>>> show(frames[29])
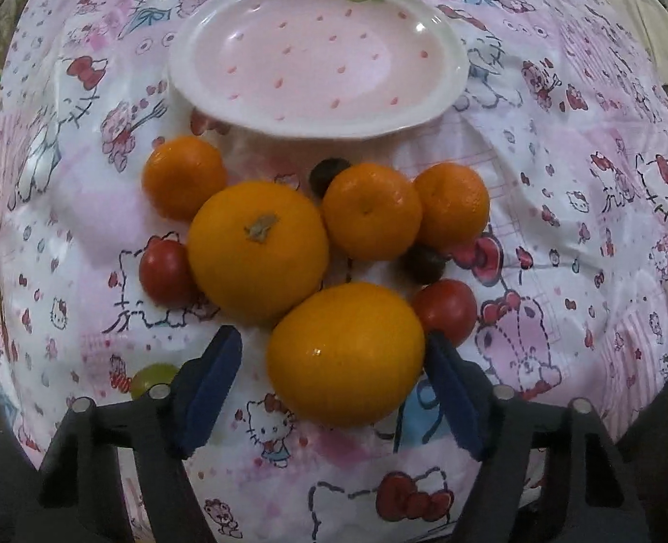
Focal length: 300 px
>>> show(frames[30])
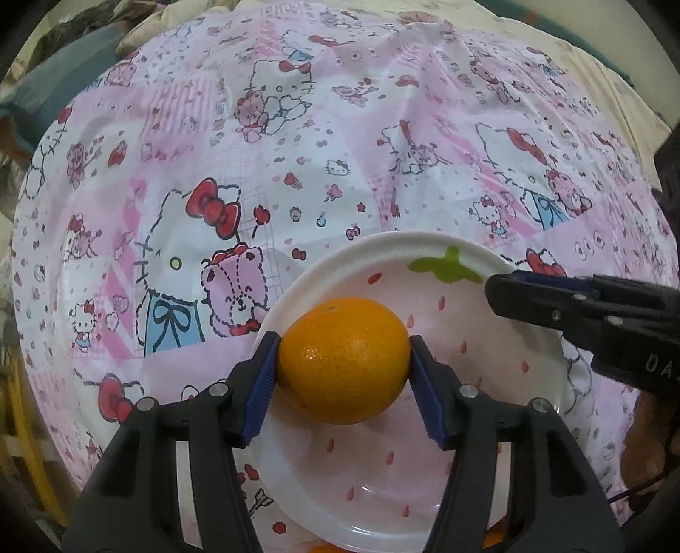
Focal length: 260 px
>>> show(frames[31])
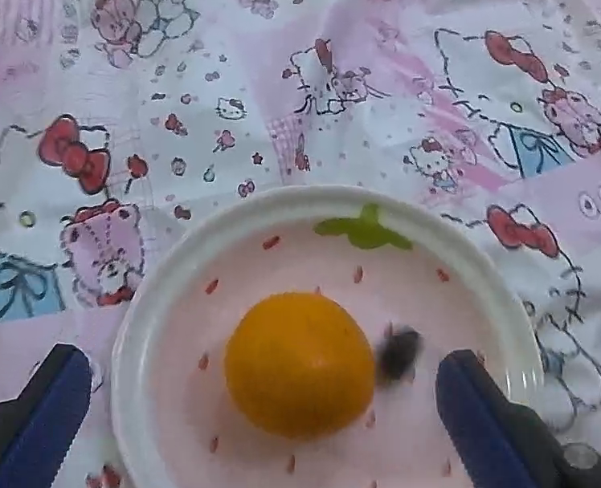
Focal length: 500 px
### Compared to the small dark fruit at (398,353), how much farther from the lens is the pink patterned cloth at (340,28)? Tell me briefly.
The gap is 3 in.

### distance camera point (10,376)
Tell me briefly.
Its depth is about 8 in.

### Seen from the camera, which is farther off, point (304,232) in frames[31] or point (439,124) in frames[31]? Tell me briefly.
Point (439,124) in frames[31] is the more distant one.

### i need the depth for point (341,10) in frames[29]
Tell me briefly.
I'd say 7 in.

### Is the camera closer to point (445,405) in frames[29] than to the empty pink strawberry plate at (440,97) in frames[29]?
yes

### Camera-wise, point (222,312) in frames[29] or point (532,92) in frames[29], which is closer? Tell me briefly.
Point (222,312) in frames[29].

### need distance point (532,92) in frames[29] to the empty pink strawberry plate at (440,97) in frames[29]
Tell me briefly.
approx 5 in

